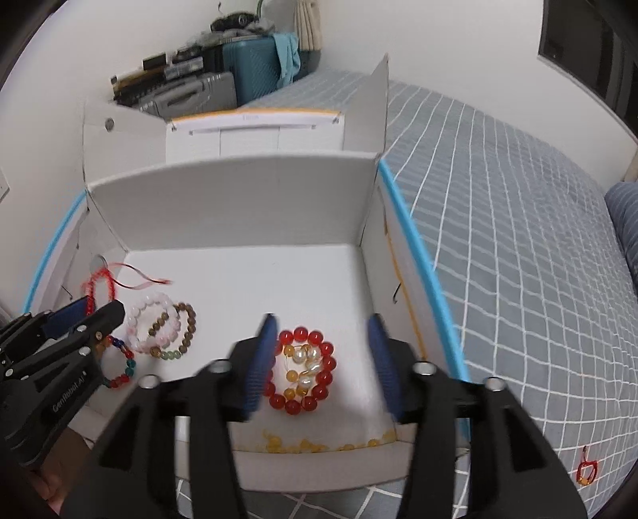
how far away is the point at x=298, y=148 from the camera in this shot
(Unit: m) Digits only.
0.402
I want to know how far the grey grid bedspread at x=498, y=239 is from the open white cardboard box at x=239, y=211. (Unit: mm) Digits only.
387
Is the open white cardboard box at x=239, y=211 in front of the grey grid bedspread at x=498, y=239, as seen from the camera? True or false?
True.
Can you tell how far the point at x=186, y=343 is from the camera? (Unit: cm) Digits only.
20.0
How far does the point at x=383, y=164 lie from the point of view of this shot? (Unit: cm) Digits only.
20.1
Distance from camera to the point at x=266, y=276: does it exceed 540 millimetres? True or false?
False.
